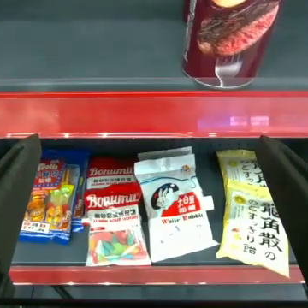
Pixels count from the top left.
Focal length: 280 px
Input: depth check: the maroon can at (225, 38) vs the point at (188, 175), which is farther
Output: Seen from the camera, of the maroon can at (225, 38) and the point at (188, 175) the further one is the point at (188, 175).
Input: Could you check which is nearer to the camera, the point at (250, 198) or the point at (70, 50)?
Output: In the comparison between the point at (250, 198) and the point at (70, 50), the closer to the camera is the point at (70, 50).
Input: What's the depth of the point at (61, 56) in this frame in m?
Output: The depth at the point at (61, 56) is 0.268 m.
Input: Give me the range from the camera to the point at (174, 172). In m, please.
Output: In this image, the depth of the point at (174, 172) is roughly 0.643 m.
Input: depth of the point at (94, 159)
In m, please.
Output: The distance between the camera and the point at (94, 159) comes out to 0.705 m.
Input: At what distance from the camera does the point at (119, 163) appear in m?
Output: Seen from the camera, the point at (119, 163) lies at a depth of 0.694 m.
